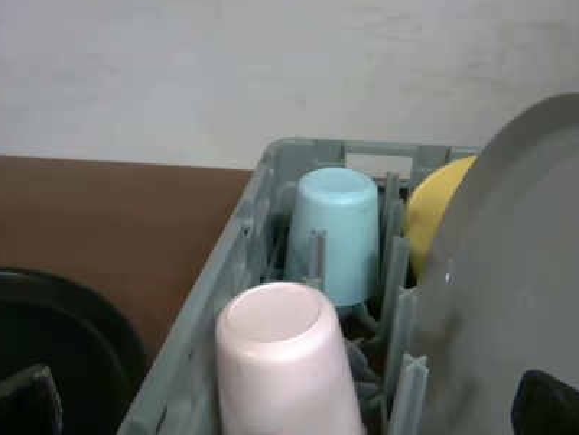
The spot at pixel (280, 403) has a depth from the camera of 0.202 m.
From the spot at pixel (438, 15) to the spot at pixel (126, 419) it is 0.510 m.
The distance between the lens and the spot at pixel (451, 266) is 0.320 m.
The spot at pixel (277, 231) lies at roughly 0.440 m from the camera.
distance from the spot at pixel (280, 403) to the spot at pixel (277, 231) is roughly 0.247 m
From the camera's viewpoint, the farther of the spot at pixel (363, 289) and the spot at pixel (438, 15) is the spot at pixel (438, 15).
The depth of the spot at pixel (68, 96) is 0.633 m.
